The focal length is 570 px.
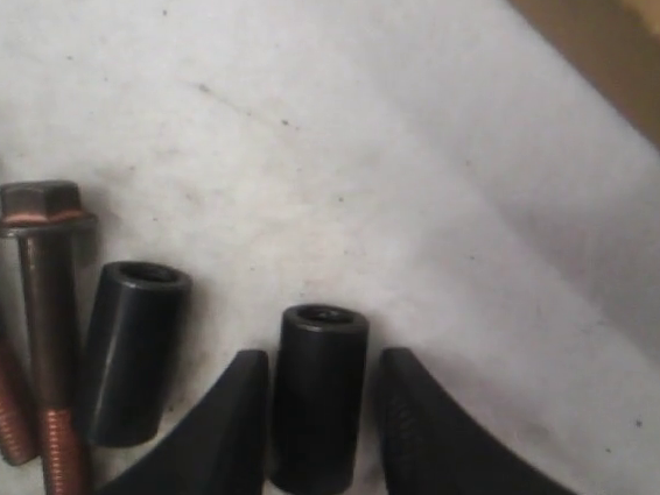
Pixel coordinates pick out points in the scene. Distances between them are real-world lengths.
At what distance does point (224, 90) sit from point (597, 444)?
0.348 ft

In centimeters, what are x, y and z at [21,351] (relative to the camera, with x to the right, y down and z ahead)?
(-6.9, 2.3, 13.0)

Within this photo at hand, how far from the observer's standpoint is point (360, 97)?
0.379 ft

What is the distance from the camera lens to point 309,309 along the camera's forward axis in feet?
0.390

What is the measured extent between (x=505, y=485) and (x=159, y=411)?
7.5 cm

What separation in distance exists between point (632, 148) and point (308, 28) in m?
0.068

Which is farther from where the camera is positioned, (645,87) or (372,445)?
(372,445)

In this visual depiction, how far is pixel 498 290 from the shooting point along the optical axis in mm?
118

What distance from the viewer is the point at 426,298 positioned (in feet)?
0.394

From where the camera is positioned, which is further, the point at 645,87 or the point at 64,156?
the point at 64,156

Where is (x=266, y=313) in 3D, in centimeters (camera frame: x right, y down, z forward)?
(-1.4, 1.4, 12.4)

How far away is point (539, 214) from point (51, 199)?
9.7 centimetres

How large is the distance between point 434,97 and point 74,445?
0.350ft

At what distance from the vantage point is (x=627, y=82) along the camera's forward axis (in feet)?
0.311

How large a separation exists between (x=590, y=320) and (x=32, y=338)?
0.114 m

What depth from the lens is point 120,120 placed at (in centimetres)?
12.1

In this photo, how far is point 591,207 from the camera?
11.4 centimetres

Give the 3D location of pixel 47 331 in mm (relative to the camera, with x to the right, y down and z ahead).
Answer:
(-58, 17, 119)

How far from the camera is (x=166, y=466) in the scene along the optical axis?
0.247ft

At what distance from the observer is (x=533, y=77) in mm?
112
